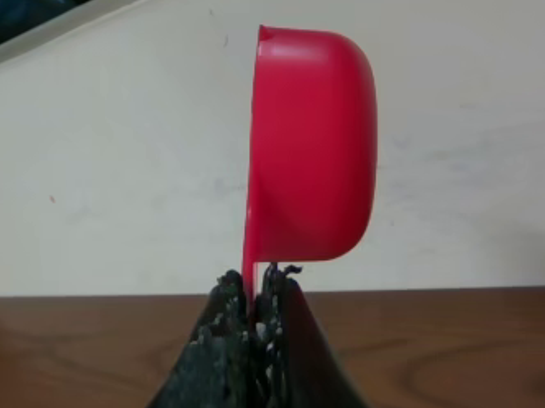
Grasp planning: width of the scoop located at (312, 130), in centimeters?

2.3 cm

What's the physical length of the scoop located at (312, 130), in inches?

1.7 in

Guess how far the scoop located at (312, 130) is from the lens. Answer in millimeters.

94 mm

